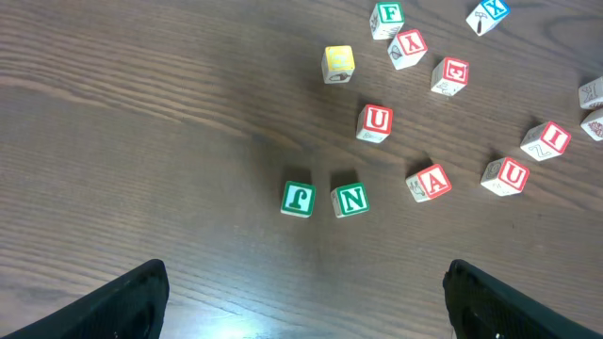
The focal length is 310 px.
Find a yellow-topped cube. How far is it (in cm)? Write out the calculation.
Position in the image: (337, 64)
Opposite edges: (338, 46), (338, 83)
Apparent size = 83 - 46 = 37 px
Actual size ≈ 4.0 cm
Depth = focal length · actual size / apparent size = 310 · 4.0 / 37 = 33.5 cm
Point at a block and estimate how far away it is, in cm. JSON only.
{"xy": [545, 142], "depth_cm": 34.3}
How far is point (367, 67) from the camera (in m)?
0.377
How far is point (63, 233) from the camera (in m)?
0.304
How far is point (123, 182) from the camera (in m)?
0.320
